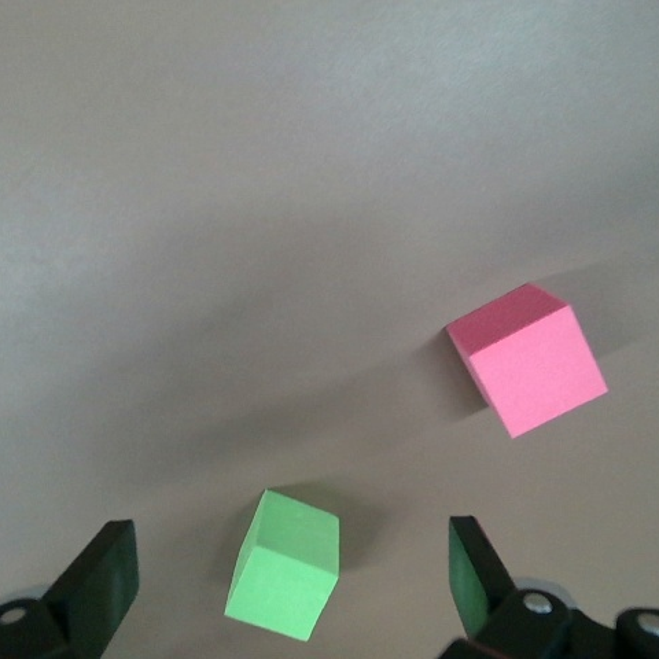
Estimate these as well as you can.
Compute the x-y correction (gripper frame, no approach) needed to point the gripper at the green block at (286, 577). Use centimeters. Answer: Left 1.5 cm, then down 11.4 cm
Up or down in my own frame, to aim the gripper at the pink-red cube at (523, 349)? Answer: Up
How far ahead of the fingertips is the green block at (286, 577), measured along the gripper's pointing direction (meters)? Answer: 0.157 m
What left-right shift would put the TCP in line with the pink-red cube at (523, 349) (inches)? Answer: Right 4.6 in
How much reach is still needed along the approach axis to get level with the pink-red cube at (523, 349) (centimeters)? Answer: 12.9 cm
